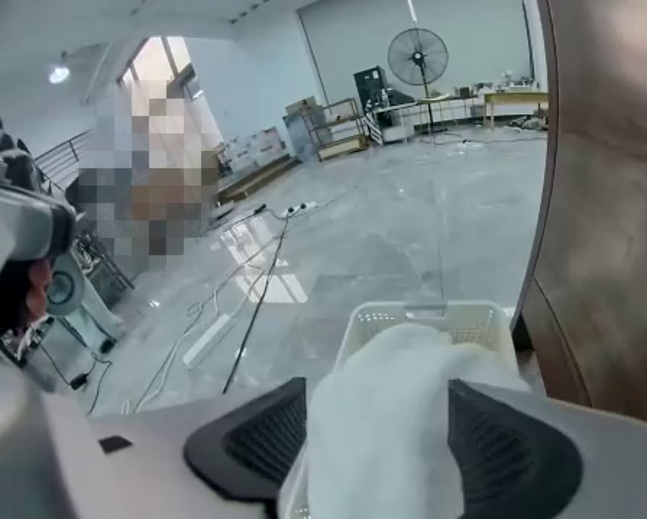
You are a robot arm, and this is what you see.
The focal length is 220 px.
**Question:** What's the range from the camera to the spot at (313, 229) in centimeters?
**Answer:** 113.6

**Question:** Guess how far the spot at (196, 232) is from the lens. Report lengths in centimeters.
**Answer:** 208.3

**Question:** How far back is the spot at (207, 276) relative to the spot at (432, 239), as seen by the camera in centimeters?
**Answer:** 49.2

